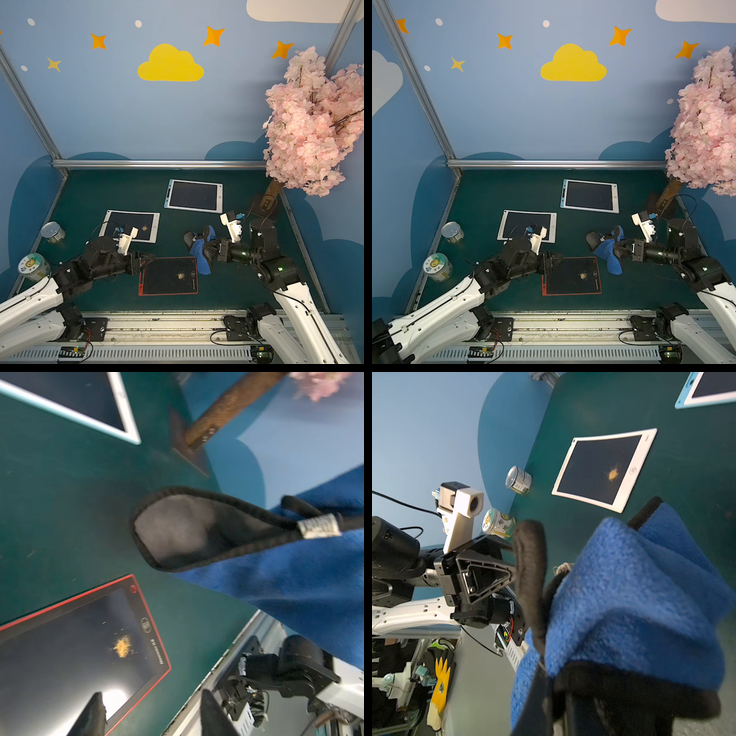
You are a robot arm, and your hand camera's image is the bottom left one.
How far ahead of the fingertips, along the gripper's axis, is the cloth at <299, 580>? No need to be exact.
Approximately 8 centimeters.
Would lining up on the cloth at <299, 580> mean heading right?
yes
